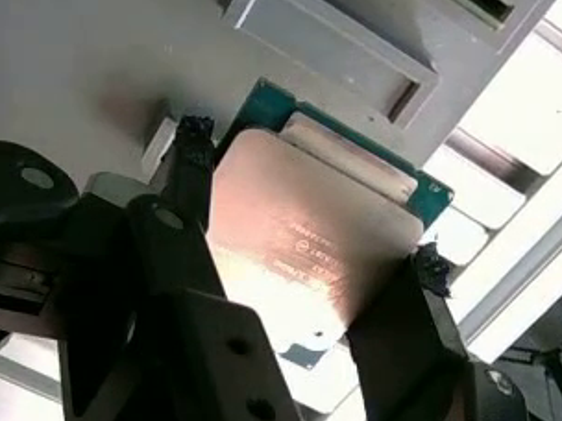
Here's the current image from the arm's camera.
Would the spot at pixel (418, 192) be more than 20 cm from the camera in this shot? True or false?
False.
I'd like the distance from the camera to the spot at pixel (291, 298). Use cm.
15.1
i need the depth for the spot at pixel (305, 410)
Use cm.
28.4
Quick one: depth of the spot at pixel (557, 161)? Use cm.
23.4
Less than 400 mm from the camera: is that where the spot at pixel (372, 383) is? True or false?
True.
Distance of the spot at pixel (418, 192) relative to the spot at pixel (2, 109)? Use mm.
130
